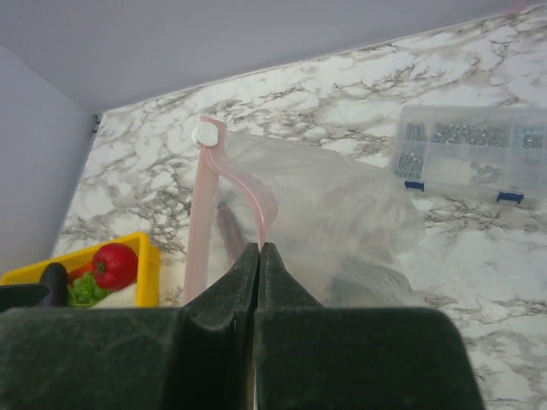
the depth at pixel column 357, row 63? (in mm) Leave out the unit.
662
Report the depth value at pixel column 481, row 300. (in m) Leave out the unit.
0.42
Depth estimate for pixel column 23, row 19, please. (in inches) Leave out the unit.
27
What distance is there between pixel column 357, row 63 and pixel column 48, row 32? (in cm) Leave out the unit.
66
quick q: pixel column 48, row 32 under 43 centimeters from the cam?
no
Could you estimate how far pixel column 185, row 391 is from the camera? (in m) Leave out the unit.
0.04
